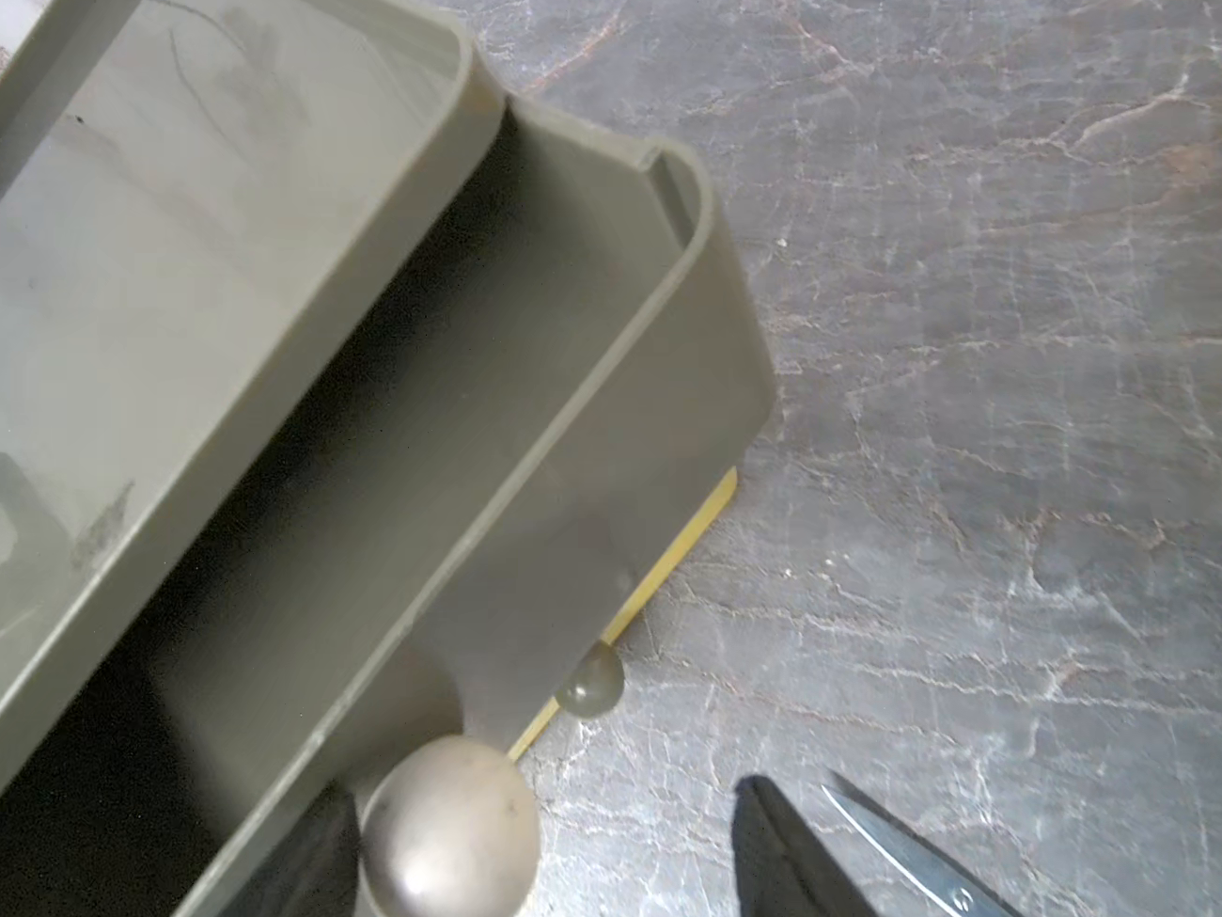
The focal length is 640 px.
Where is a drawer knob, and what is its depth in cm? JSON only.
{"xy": [451, 838], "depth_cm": 8.6}
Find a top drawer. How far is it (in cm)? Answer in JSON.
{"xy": [699, 405], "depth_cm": 10.1}
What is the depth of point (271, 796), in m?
0.09
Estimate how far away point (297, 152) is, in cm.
12.5
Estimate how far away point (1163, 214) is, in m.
0.23
